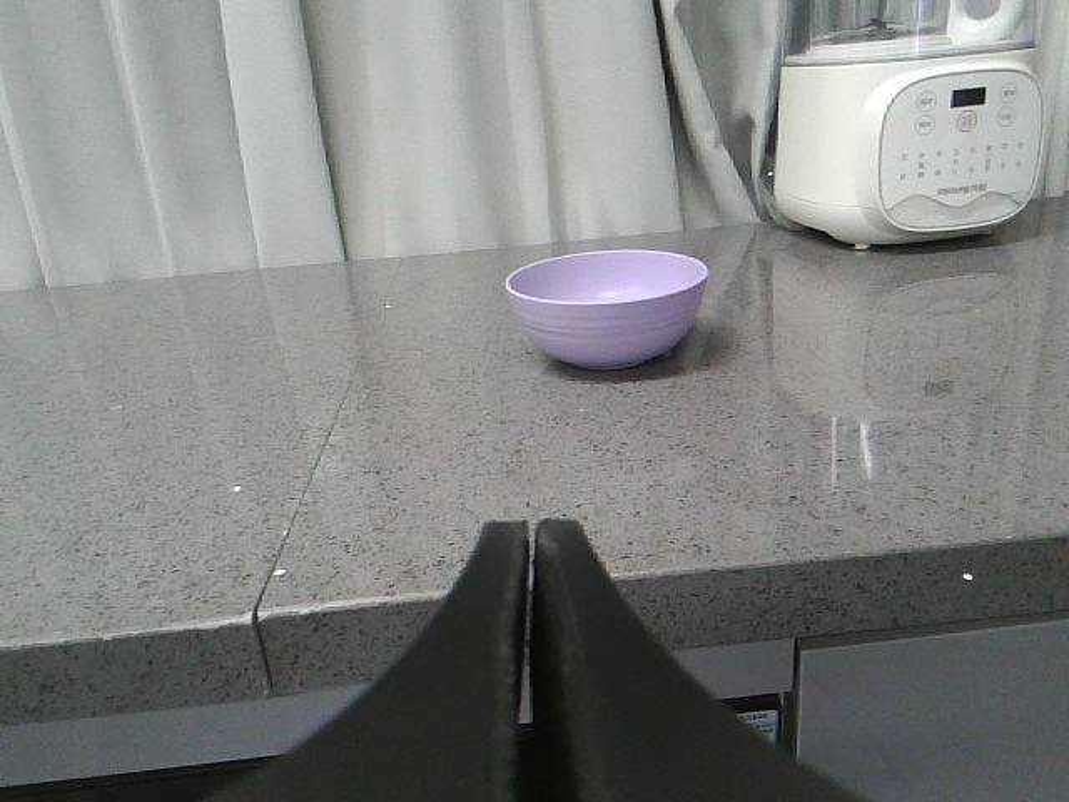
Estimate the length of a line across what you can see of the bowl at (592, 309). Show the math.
True span ~ 11.5 cm
Edges: (515, 309), (697, 309)
Apparent span = 697 - 515 = 182 px
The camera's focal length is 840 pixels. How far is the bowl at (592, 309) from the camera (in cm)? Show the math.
Depth = focal length * true span / apparent span = 840 * 11.5 / 182 = 53.1 cm
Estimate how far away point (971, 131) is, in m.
0.72
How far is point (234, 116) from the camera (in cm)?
89.4
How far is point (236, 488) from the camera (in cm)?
44.1
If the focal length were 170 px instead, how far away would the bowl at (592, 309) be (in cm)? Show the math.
Depth = focal length * true span / apparent span = 170 * 11.5 / 182 = 10.7 cm
